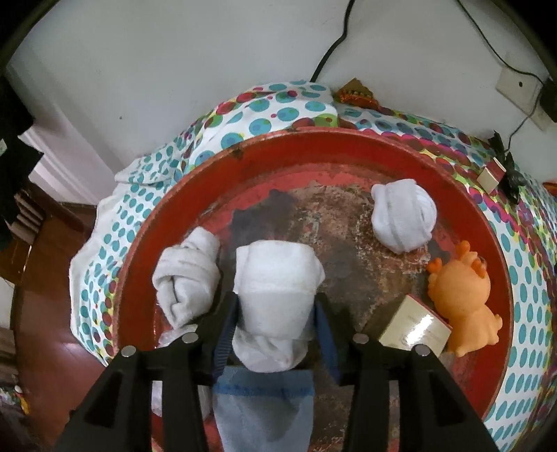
(1) Give me the range from the camera to point [296, 353]. In millimeters, please. Just the number.
Solution: 101
(2) Quick one: depth of point [195, 317]? In millimeters, please. Just the number.
Solution: 129
(3) Tell me the distance from the viewpoint to point [176, 281]. In millimeters, please. Just the number.
Solution: 132
(4) Is distance camera to point [228, 369] smaller than 48 mm?
Solution: No.
(5) For point [255, 180] and point [362, 298], how much farther from the camera is the first? In millimeters, please. Just the number.
Solution: 50
